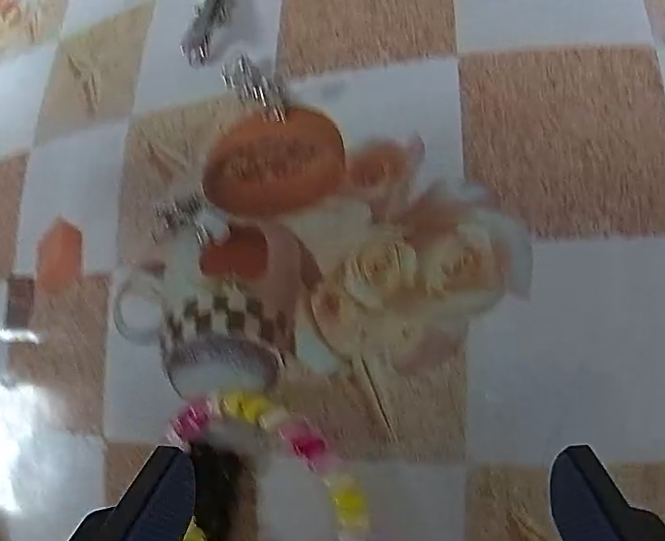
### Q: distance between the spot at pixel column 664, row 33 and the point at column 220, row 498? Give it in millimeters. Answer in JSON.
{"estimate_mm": 209}

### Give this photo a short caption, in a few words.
Small accessories on a patterned tabletop

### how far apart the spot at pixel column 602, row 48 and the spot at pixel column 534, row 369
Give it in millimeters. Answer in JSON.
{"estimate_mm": 105}

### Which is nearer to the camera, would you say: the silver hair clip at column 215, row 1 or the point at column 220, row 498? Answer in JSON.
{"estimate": "point at column 220, row 498"}

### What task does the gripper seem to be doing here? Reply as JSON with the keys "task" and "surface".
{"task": "probably picking up or sorting small accessories", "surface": "checked cover with printed flowers"}

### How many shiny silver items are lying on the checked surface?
There are three shiny silver items on the surface.

